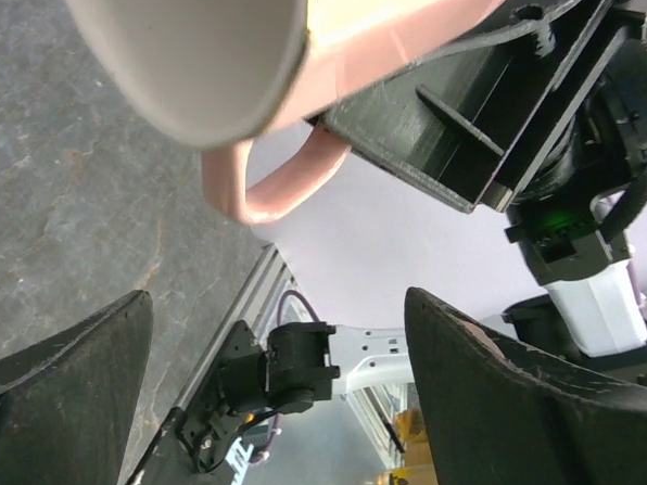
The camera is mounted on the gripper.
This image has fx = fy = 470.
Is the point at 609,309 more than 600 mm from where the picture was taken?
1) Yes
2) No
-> 2
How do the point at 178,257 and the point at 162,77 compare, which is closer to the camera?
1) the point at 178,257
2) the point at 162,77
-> 2
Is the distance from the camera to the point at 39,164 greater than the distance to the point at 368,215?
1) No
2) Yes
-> 1
